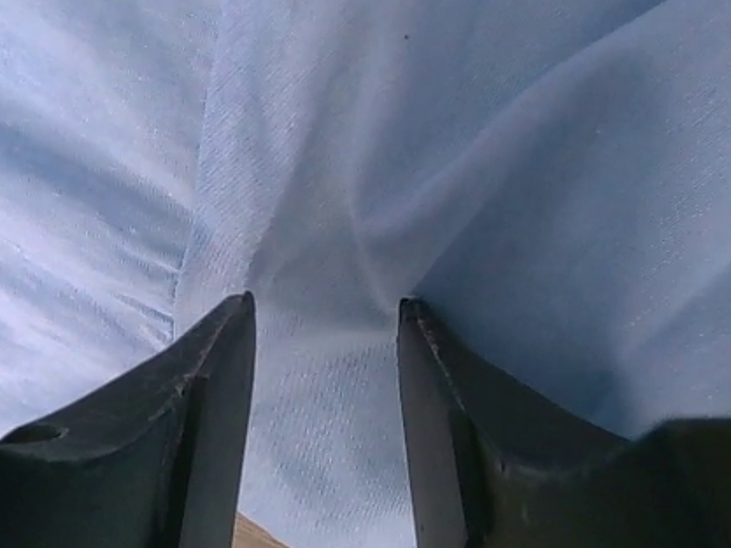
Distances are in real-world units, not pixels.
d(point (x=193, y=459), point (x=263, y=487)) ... 10.6cm
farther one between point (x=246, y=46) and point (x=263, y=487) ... Point (x=263, y=487)
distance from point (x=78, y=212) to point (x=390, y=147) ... 7.4cm
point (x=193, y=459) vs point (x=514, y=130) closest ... Point (x=193, y=459)
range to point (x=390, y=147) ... 13.9cm
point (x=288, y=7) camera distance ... 13.0cm
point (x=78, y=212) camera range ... 15.5cm
